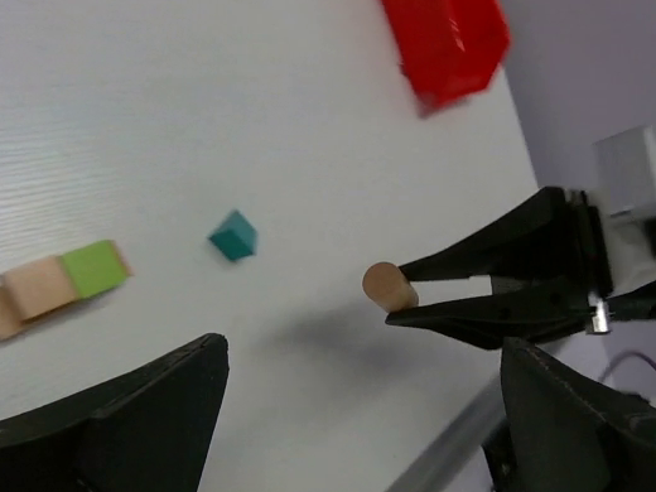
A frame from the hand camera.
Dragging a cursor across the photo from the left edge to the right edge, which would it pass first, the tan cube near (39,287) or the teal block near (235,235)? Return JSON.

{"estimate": "the tan cube"}

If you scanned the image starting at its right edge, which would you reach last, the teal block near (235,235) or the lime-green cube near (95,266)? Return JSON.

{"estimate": "the lime-green cube"}

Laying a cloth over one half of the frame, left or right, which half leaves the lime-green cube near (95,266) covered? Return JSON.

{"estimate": "left"}

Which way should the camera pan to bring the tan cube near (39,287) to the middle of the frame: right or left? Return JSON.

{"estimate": "left"}

